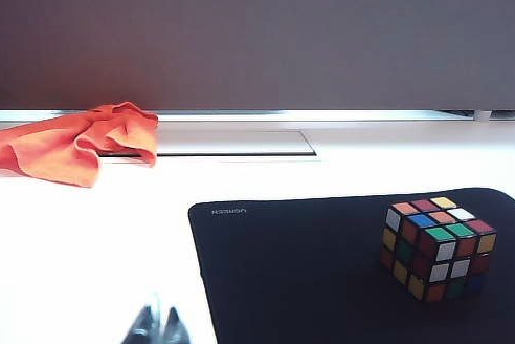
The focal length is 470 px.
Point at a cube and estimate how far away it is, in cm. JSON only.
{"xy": [437, 244], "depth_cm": 34.8}
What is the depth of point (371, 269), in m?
0.405
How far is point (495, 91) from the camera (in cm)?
75.7
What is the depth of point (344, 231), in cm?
45.8
